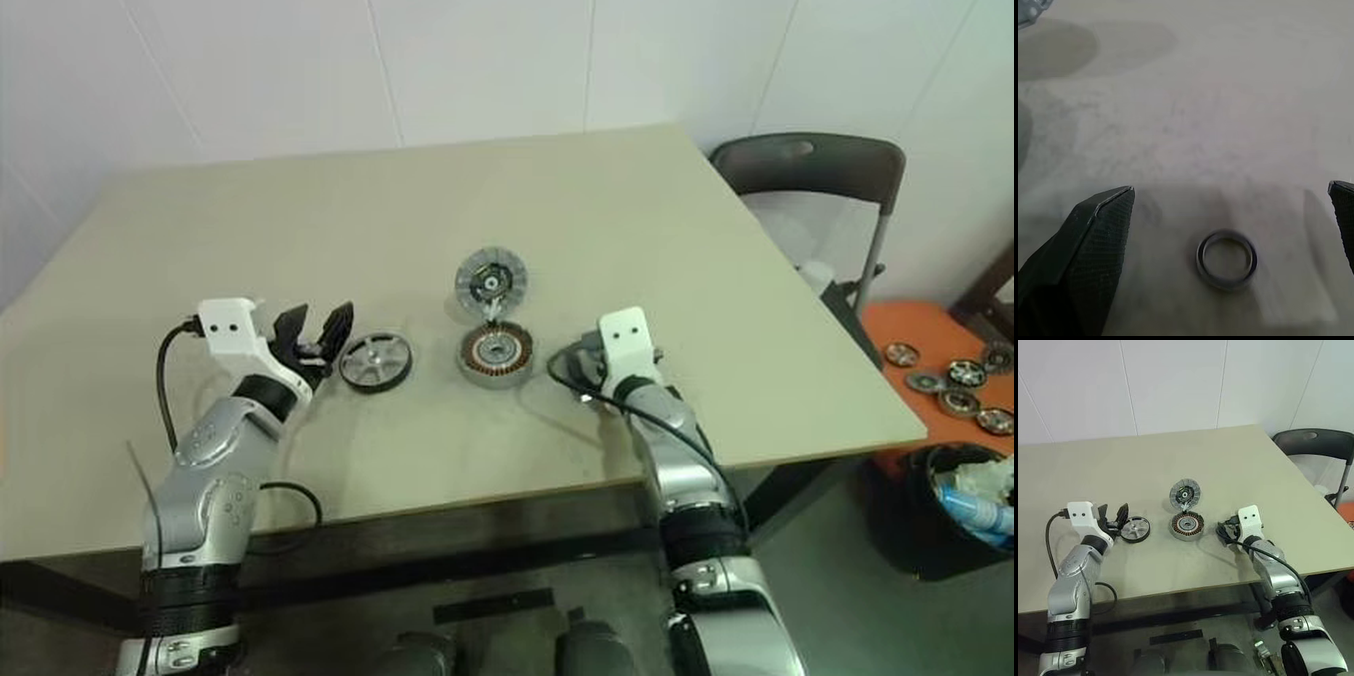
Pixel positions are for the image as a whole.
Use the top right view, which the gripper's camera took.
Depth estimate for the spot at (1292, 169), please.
0.118 m.
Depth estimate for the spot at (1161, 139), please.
0.130 m.
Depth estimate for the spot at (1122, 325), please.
0.081 m.
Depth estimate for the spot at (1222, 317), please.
0.083 m.
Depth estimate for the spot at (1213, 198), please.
0.109 m.
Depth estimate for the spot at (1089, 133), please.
0.130 m.
